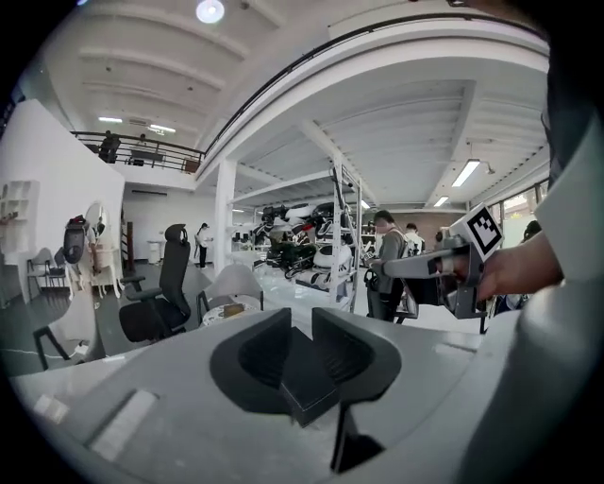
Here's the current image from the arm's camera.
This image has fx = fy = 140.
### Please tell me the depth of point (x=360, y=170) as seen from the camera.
approx. 3.03 meters

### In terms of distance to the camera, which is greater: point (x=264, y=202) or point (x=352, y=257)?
point (x=264, y=202)

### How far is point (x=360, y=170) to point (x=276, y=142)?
approx. 2.02 meters

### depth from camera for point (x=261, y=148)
approx. 2.39 meters

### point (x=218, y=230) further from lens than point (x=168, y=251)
yes

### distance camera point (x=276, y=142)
approx. 2.20 meters

